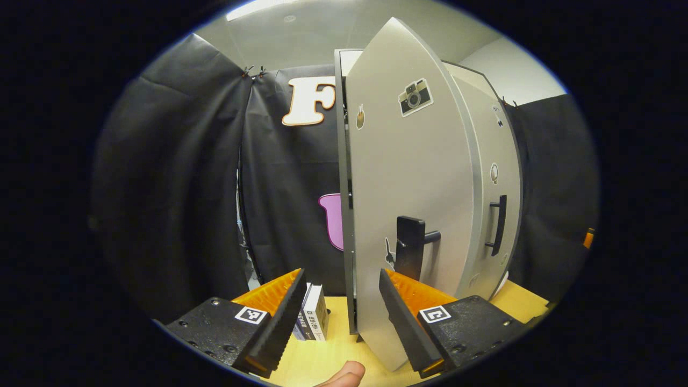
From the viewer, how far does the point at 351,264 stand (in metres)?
0.342

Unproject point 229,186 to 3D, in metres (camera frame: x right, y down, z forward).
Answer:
(-0.436, -0.045, 0.555)

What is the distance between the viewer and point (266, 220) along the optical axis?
0.648 metres

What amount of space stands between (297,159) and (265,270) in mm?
565

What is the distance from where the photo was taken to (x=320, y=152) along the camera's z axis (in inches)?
25.66

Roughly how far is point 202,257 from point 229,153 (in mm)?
450

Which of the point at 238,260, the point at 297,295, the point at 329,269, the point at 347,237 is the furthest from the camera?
the point at 329,269

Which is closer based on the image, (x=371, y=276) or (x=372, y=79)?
(x=372, y=79)

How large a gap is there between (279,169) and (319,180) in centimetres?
17.3

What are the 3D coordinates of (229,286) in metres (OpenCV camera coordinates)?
(-0.463, 0.414, 0.489)

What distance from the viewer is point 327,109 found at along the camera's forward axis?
633 millimetres

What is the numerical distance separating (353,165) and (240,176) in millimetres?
519

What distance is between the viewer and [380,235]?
245 millimetres

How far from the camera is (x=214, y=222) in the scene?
1.588 ft

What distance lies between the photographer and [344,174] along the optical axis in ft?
1.086

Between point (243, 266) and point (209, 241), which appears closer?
point (209, 241)

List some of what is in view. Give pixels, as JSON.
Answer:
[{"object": "table", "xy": [333, 355]}]

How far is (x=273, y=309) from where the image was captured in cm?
7.4
